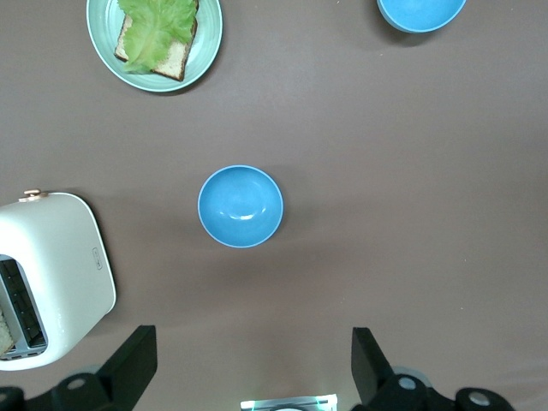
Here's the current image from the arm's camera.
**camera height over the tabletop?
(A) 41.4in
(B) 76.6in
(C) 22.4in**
(C)

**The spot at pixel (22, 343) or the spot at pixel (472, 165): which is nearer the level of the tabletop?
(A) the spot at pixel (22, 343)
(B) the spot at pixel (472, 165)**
(B)

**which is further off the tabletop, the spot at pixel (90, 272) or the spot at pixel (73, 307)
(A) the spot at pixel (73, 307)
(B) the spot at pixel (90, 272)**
(A)

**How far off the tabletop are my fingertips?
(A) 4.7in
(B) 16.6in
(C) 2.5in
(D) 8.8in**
(B)

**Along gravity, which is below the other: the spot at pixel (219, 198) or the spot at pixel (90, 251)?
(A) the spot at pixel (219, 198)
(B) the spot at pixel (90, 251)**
(A)

